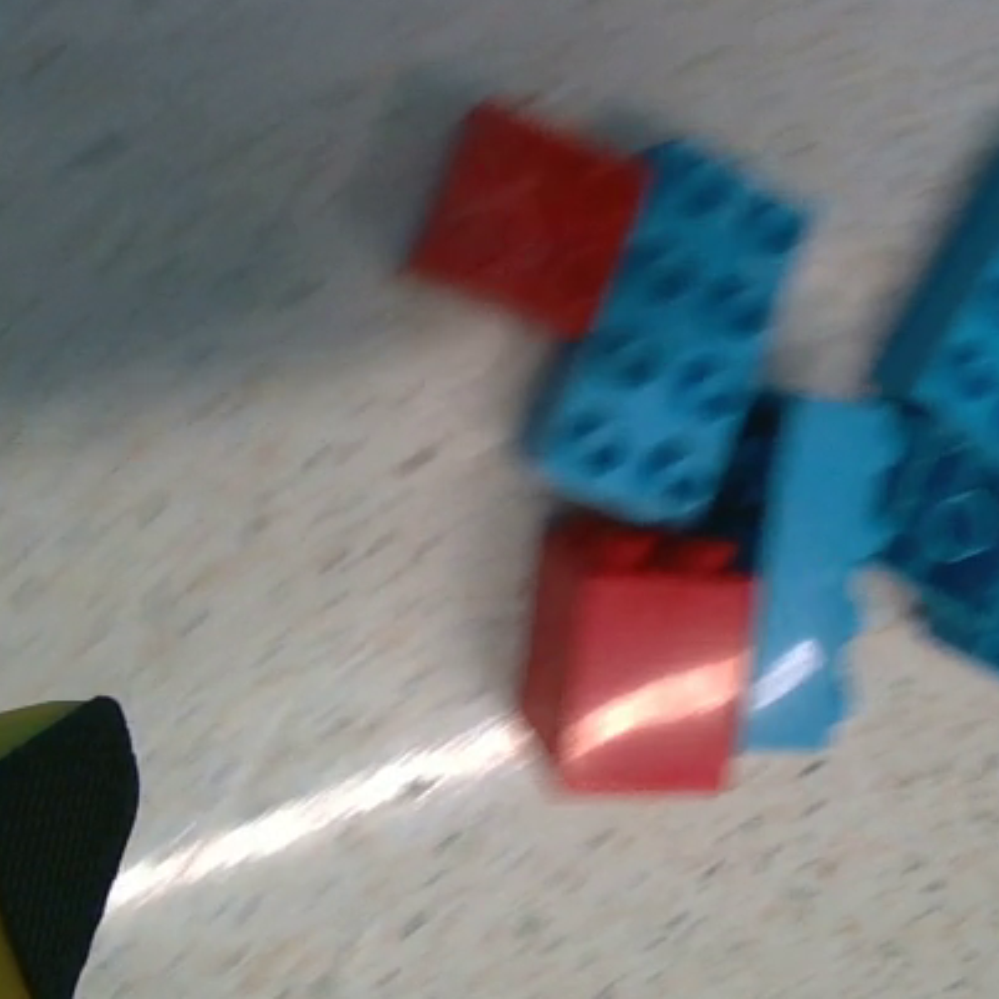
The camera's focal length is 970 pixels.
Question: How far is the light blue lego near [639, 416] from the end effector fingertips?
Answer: 0.083 meters

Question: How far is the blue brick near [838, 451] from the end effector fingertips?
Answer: 0.092 meters

